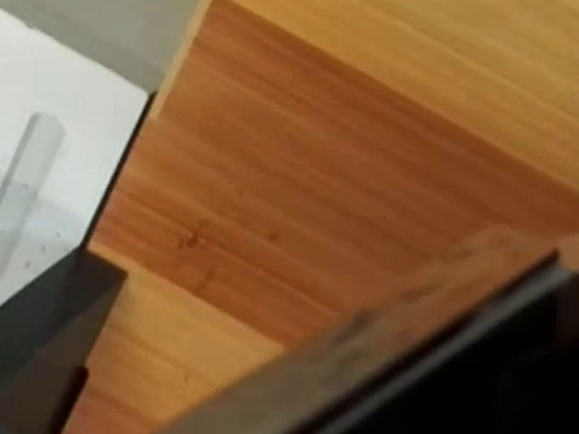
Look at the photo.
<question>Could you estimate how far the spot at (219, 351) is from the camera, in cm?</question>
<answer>roughly 25.1cm</answer>
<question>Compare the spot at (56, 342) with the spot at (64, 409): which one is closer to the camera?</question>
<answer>the spot at (56, 342)</answer>
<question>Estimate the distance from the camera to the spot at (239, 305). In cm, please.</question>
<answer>roughly 24.3cm</answer>
